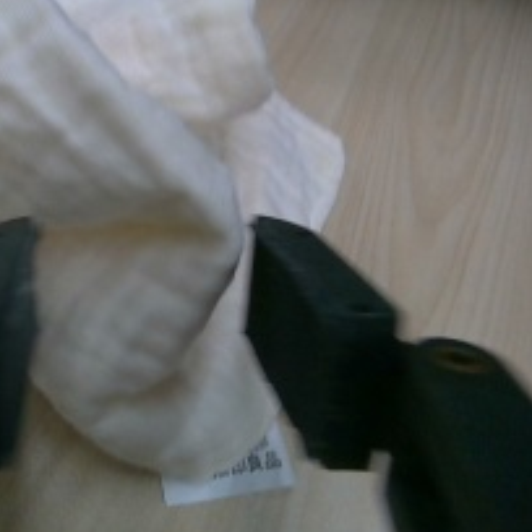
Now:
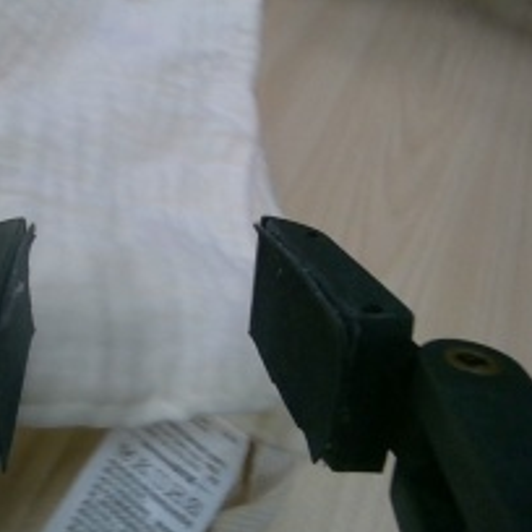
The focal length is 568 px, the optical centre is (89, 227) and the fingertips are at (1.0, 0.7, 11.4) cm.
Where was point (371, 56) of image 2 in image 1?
[373, 66]
